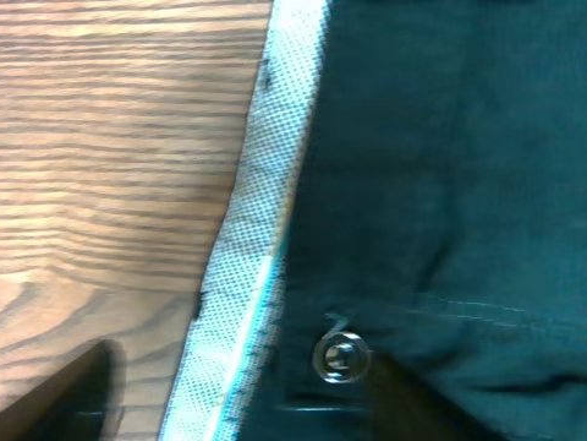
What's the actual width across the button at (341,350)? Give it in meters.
0.019 meters
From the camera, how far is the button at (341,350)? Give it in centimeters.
13.8 centimeters
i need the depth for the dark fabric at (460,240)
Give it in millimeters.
128 millimeters
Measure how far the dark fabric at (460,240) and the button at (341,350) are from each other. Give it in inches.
2.1 inches
